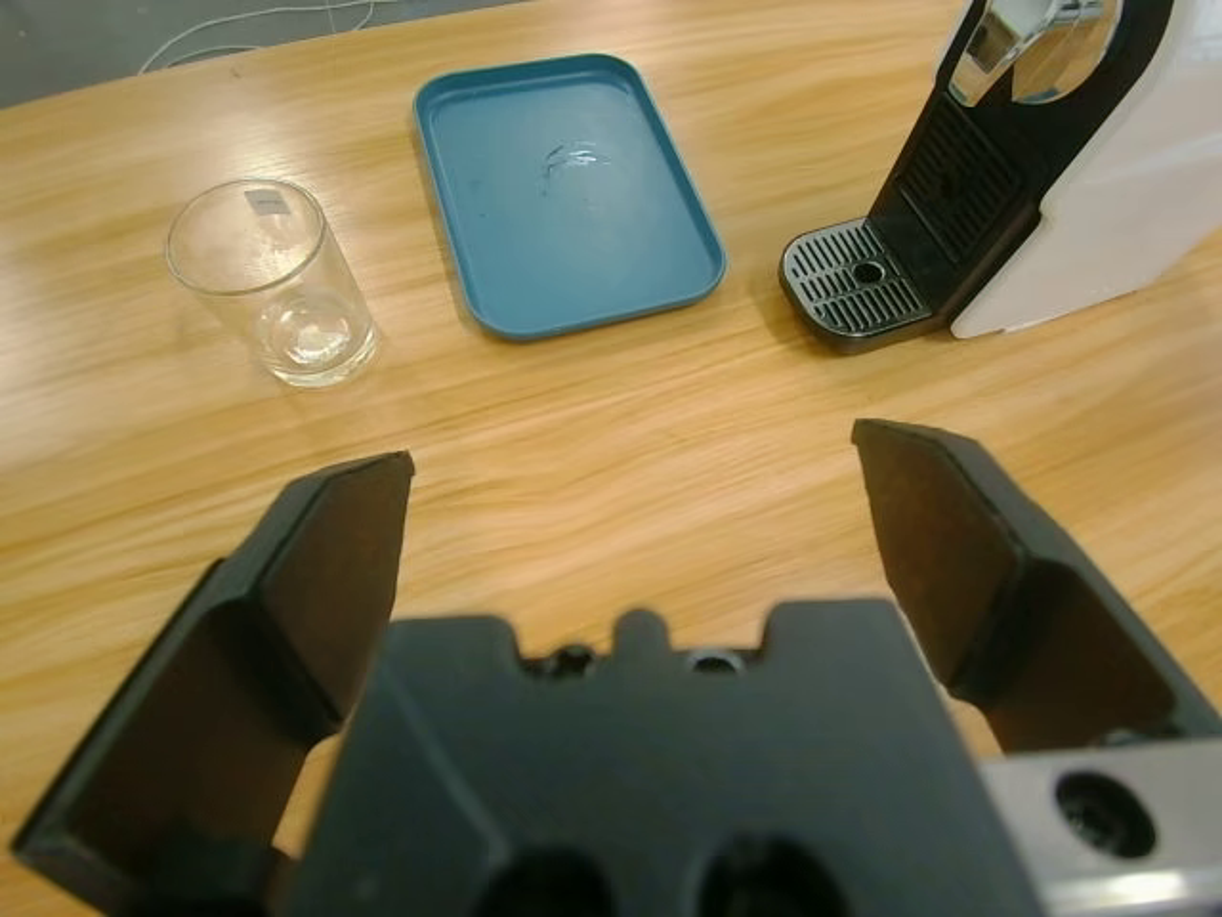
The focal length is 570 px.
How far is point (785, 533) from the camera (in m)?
0.314
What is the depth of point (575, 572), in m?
0.299
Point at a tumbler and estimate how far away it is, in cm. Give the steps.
Location: (273, 287)
Opposite edges: (230, 330), (331, 231)
Size in pixels = √((331 − 230)² + (330 − 231)²) = 141 px
Real size ≈ 6.8 cm
Distance = focal length × real size ÷ size in pixels = 570 × 6.8 ÷ 141 = 27.5 cm
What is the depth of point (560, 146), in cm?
40.6
